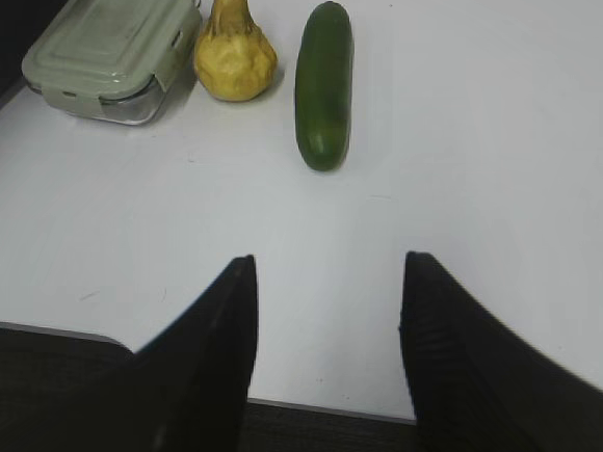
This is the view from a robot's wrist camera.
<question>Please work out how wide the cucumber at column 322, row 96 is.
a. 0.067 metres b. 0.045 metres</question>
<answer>b. 0.045 metres</answer>
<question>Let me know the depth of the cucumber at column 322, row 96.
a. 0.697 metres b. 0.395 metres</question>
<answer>b. 0.395 metres</answer>
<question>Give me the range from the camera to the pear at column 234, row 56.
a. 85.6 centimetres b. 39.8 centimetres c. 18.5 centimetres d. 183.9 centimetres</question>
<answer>b. 39.8 centimetres</answer>
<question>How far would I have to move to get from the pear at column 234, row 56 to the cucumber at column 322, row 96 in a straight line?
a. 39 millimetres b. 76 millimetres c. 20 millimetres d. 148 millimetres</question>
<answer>b. 76 millimetres</answer>
